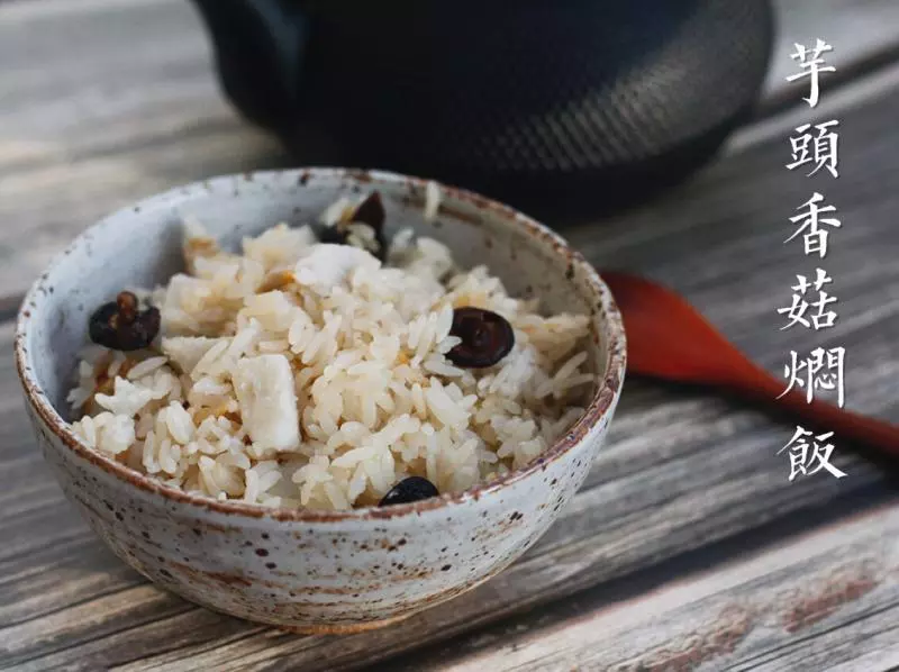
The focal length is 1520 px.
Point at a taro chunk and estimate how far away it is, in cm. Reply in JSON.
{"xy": [268, 401], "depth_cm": 30.5}
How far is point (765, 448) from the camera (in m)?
0.382
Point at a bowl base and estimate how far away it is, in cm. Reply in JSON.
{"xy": [342, 627], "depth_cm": 32.2}
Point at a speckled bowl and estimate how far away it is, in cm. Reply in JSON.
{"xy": [308, 542], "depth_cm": 28.2}
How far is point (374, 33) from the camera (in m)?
0.423
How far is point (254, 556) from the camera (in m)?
0.286
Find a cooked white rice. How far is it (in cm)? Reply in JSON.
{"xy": [329, 374], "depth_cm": 31.3}
